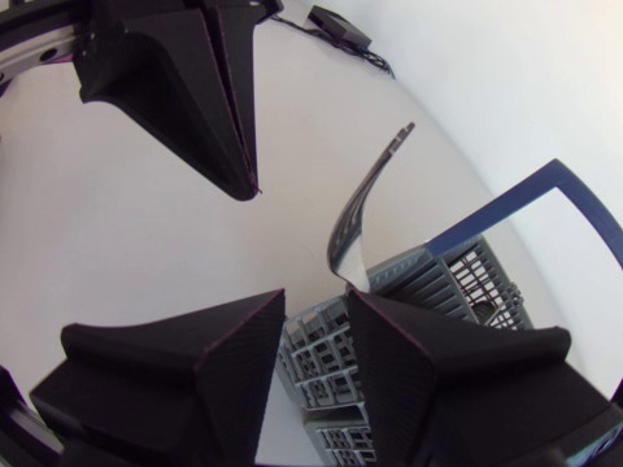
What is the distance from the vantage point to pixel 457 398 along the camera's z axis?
0.118ft

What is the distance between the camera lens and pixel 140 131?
10.24 inches

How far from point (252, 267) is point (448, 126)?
2.255 ft

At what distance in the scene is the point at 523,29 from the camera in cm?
44.4

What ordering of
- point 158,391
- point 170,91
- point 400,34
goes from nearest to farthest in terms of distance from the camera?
point 158,391
point 170,91
point 400,34

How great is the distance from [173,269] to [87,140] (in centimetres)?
16.9

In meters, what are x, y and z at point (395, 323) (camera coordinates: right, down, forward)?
(0.018, 0.020, 0.062)

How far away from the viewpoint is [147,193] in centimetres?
22.9

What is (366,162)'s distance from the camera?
0.415m

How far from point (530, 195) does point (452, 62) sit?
74.5 cm

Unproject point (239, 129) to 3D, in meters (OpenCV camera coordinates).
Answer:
(-0.027, -0.039, 0.104)

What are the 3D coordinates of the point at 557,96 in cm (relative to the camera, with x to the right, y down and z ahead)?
(55.3, -30.1, 43.5)

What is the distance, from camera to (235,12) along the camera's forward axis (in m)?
0.087

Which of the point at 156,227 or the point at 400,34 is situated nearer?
the point at 156,227

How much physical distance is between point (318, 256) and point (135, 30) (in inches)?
9.54

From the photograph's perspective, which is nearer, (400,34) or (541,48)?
(541,48)

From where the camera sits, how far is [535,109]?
1.608 feet

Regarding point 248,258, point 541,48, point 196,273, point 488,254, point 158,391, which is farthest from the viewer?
point 541,48

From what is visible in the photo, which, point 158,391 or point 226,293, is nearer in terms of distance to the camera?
point 158,391

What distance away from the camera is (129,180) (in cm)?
22.6

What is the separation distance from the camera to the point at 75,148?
212mm

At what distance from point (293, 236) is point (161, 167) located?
0.144 metres

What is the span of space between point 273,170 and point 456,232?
0.220m
